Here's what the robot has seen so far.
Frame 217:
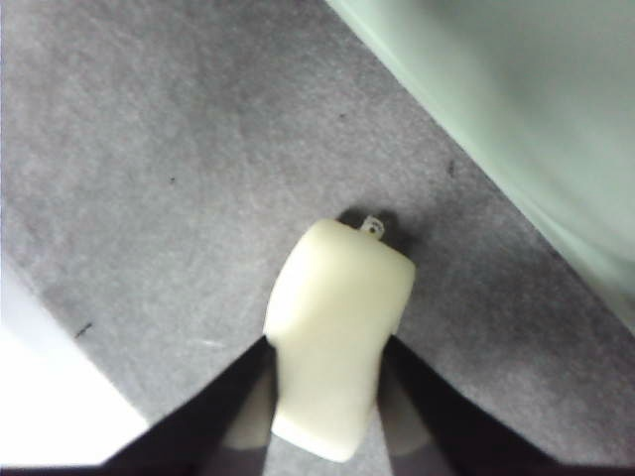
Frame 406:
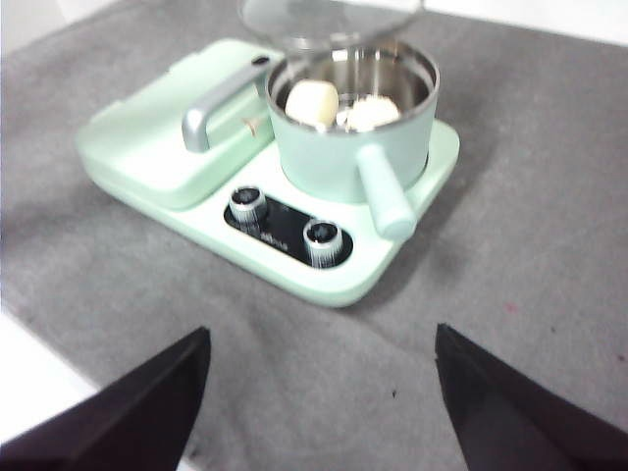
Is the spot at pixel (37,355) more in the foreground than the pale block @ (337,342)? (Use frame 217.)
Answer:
No.
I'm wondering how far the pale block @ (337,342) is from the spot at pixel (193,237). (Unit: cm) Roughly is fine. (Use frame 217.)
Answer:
7
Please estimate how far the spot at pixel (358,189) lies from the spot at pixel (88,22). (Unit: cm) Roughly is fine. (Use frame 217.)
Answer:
10
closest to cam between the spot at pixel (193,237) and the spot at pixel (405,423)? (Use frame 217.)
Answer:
spot at pixel (405,423)
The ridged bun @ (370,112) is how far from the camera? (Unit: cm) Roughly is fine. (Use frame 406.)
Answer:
41
